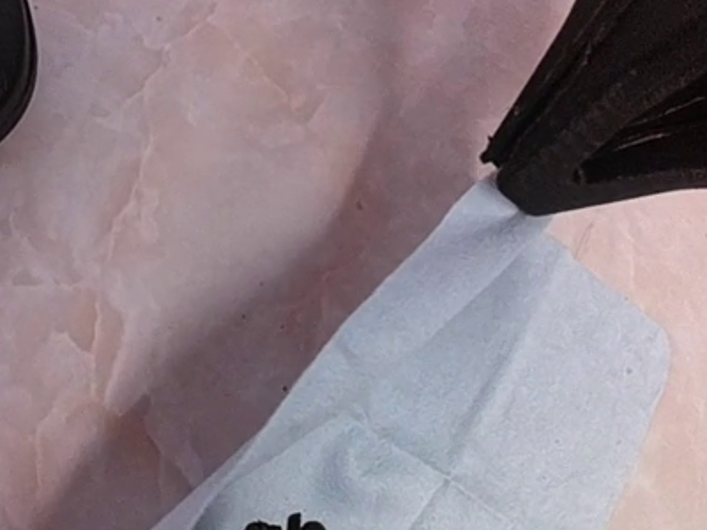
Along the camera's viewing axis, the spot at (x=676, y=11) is 0.08 m out.
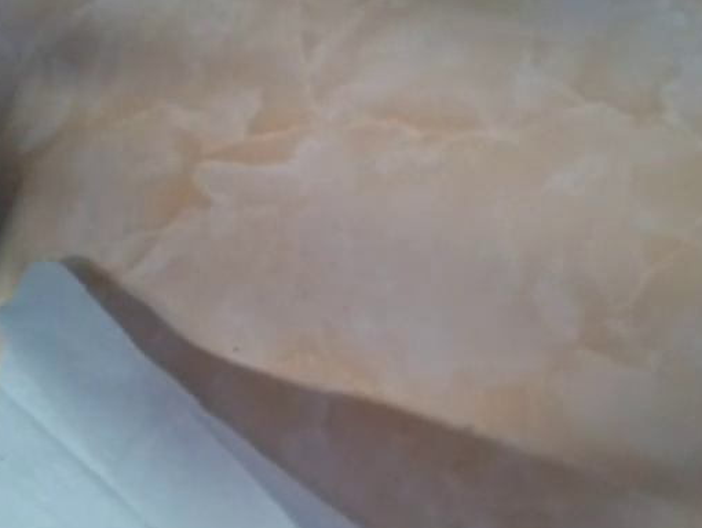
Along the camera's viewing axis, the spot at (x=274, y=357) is 0.14 m out.
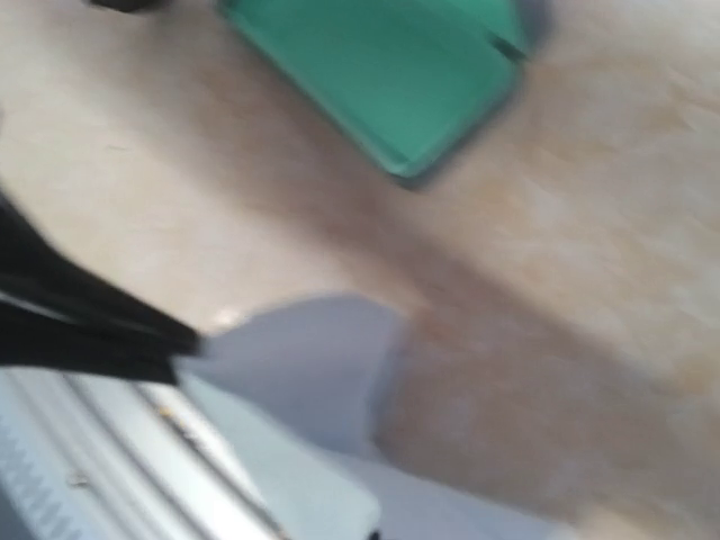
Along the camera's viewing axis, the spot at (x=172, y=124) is 0.30 m out.
